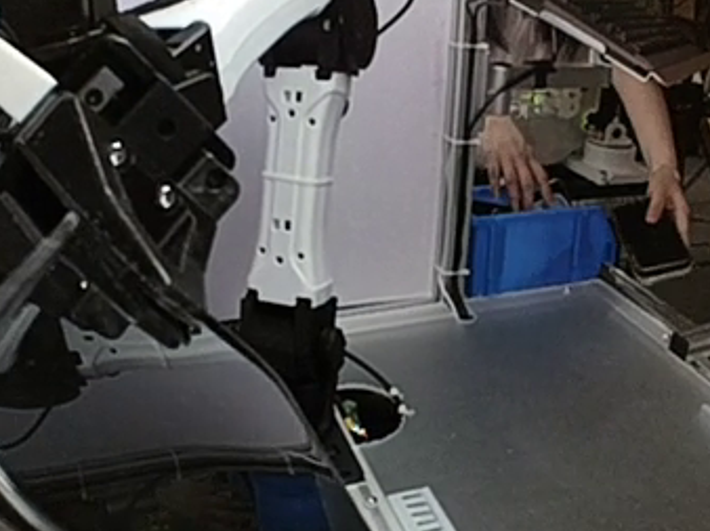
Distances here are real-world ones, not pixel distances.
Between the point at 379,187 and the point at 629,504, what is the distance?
452 millimetres

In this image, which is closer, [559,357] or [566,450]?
[566,450]

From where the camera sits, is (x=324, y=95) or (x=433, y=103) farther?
(x=433, y=103)

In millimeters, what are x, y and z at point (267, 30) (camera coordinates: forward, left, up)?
(431, 56, 149)

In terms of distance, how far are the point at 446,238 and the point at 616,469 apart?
370mm

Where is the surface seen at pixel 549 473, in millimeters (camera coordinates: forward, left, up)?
(609, -177, -189)

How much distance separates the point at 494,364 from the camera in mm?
777

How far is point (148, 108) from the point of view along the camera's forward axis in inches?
8.56

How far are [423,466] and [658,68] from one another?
464 mm

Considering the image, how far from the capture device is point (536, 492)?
1.923 feet

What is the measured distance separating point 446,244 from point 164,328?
29.22 inches

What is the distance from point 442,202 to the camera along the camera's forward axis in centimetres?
85.8

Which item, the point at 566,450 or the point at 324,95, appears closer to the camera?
the point at 324,95

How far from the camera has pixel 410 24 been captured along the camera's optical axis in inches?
29.69

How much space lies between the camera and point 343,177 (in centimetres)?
81.3

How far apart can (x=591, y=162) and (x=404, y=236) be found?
653 millimetres

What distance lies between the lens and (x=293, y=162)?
55.0 centimetres

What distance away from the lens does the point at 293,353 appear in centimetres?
57.9

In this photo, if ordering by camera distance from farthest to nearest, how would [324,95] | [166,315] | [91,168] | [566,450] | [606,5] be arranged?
[606,5] → [566,450] → [324,95] → [91,168] → [166,315]

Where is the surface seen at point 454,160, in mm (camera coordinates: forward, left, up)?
(831, -119, 125)

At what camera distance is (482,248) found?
0.888m

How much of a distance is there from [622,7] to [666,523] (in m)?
0.583

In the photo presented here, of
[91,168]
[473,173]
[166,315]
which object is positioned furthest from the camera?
[473,173]
